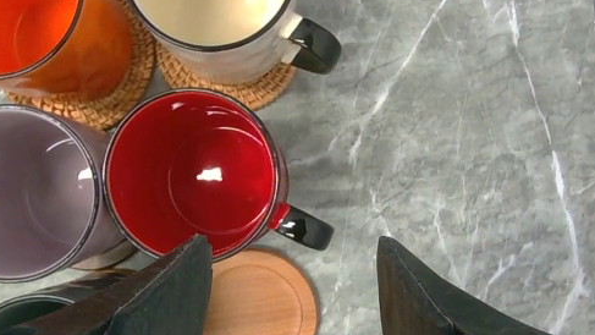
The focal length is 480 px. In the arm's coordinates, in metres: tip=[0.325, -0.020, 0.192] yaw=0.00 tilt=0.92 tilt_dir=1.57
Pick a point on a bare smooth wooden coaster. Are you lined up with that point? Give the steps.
Bare smooth wooden coaster: pixel (264, 318)
Spot straight below the gripper: (301, 232)
Offset right in the image ≈ -0.027 m
Offset up in the image ≈ -0.061 m
Image right, in the arm's axes = (cos(yaw), sin(yaw)) = (cos(0.00), sin(0.00)) = (1.000, 0.000)
Image up, in the arm's axes = (-sin(yaw), cos(yaw)) = (0.000, 1.000)
Move = offset right × image right + offset up × image up = -0.027 × (1.000, 0.000) + (-0.061) × (0.000, 1.000) = (-0.027, -0.061) m
New position = tip + move = (0.325, -0.020) + (-0.027, -0.061) = (0.298, -0.081) m
Length of the move = √((-0.027)² + (-0.061)²) = 0.067 m
Lined up (within 0.02 m)? 0.067 ≥ 0.02, so no
